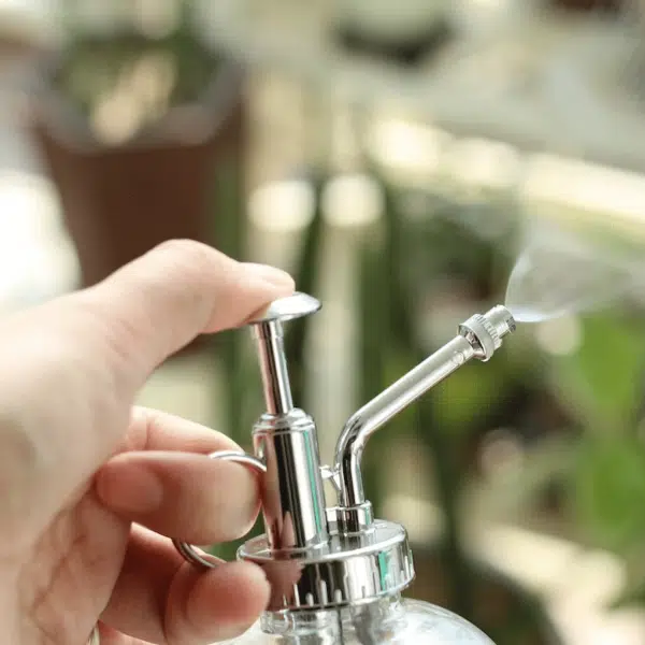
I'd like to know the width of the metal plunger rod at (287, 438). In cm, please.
1.3

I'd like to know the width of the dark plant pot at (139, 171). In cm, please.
14.0

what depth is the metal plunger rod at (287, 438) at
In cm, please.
40.3

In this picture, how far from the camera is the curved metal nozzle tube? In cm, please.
39.9

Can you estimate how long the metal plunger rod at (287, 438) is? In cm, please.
5.0

